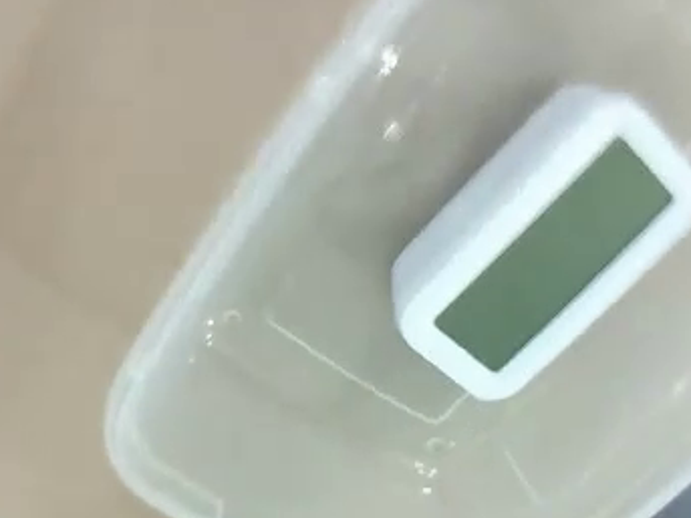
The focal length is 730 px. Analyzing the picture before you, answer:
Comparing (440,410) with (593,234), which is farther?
(440,410)

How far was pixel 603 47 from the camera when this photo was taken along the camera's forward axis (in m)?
0.306

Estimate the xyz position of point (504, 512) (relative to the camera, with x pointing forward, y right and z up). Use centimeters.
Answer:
(34.5, 8.0, -12.6)

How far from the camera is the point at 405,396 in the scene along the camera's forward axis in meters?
0.371

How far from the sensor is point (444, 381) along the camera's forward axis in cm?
36.8

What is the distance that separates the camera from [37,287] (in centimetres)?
34.4

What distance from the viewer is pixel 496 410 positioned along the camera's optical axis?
375mm

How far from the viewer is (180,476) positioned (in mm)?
281

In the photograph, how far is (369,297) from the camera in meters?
0.350

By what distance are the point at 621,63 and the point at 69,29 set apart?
0.800 feet

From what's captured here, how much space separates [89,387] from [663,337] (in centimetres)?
29.1

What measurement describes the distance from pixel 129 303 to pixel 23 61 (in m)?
0.127

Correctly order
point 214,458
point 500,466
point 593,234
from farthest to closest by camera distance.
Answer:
1. point 500,466
2. point 214,458
3. point 593,234

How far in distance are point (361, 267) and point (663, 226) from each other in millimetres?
139

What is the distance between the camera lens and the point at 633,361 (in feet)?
1.095

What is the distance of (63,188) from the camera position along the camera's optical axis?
1.066 ft

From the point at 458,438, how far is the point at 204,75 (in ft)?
0.741

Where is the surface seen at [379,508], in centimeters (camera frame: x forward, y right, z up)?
(36.1, 1.7, -12.8)

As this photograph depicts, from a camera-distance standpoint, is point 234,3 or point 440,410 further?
point 440,410

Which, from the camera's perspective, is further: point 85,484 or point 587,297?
point 85,484

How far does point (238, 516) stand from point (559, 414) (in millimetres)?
169

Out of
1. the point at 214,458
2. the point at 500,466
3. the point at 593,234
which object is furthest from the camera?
the point at 500,466

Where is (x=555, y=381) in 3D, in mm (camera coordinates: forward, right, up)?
(364, 108, -62)
